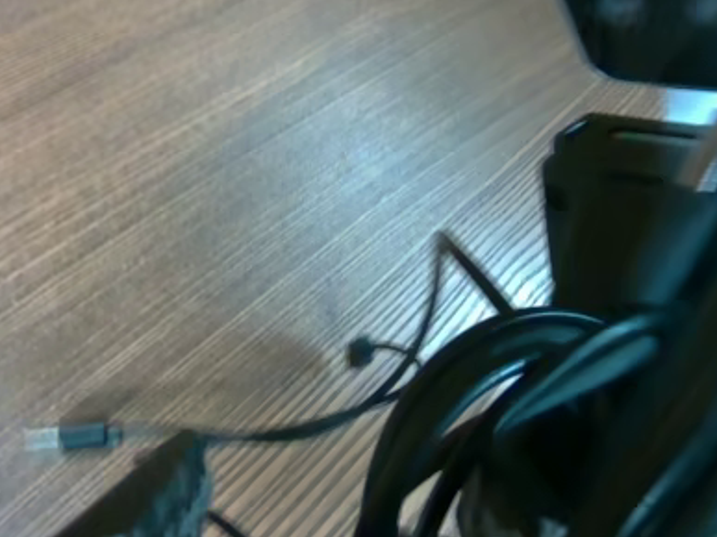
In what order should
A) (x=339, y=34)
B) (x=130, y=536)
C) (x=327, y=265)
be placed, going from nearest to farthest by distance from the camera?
(x=130, y=536) → (x=327, y=265) → (x=339, y=34)

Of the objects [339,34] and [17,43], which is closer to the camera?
[17,43]

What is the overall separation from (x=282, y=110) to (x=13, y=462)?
0.690 feet

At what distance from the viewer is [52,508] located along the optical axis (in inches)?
9.79

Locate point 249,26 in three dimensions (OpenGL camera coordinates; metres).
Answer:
(-0.060, 0.132, -0.321)

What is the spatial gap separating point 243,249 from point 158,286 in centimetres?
4.7

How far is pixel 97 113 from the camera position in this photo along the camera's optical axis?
0.276m

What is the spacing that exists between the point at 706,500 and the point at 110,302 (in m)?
0.249

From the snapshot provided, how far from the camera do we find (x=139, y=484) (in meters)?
0.072

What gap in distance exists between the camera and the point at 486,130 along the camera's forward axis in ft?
1.316

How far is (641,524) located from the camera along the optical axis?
0.241 ft

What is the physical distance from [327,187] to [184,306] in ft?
0.336

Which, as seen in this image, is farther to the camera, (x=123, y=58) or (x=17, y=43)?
(x=123, y=58)

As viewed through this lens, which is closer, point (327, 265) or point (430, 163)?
point (327, 265)

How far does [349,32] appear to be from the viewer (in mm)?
354

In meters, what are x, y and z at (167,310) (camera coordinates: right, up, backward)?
(-0.090, -0.019, -0.282)

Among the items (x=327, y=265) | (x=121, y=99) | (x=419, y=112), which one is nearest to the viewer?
(x=121, y=99)

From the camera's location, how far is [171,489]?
74 mm

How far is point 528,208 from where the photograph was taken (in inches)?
16.20

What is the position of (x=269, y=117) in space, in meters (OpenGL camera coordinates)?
(-0.048, 0.082, -0.321)

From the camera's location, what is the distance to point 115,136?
27.9cm

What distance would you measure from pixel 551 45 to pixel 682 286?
39.2cm

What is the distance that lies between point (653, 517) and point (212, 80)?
0.288 m
